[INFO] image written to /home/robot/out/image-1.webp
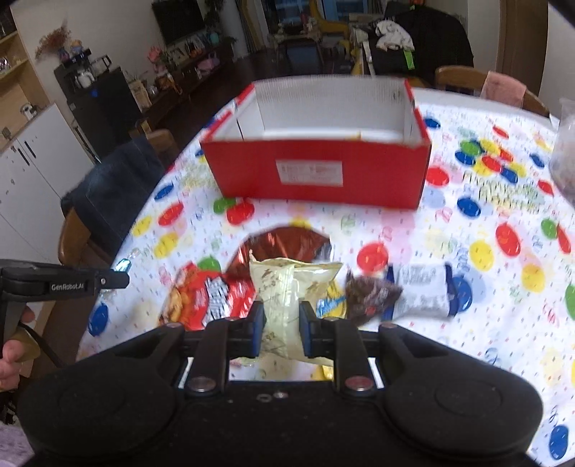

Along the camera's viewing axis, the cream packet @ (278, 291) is 0.147 m out.
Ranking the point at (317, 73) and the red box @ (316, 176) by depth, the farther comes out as the point at (317, 73).
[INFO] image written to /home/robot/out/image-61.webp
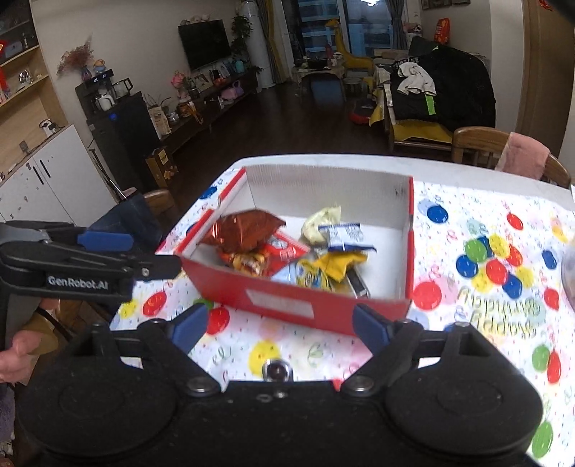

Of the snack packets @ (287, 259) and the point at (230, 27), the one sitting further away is the point at (230, 27).
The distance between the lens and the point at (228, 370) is 0.312 m.
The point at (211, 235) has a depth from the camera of 0.351 m.
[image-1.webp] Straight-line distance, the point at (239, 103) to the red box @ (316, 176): 0.201 m.
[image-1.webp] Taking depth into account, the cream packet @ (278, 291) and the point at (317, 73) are 3.208 m apart.
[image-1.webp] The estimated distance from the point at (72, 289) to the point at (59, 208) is 1.907 m.
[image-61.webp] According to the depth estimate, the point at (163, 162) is 2.180 m from the camera.
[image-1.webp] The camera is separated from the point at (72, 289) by 0.154 m.
